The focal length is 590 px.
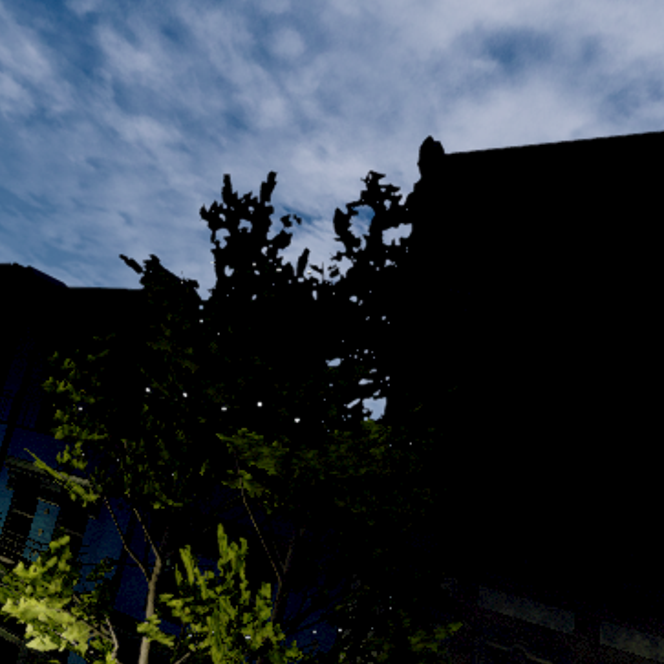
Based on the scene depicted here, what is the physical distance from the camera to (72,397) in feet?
18.8

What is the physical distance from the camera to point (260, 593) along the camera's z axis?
6.22 meters

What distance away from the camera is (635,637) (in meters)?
8.74

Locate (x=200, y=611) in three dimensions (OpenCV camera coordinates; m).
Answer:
(-1.46, 3.00, 6.10)

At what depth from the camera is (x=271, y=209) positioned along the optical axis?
7969mm

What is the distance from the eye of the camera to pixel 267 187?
7.98m

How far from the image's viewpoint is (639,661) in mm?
8588

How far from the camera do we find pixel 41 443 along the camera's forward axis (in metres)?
14.1

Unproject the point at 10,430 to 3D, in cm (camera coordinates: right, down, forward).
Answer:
(-873, 264, 1449)

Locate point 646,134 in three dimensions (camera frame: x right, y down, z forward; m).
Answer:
(4.97, -3.24, 10.65)

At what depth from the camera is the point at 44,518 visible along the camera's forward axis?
43.4ft

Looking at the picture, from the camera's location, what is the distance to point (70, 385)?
566 centimetres
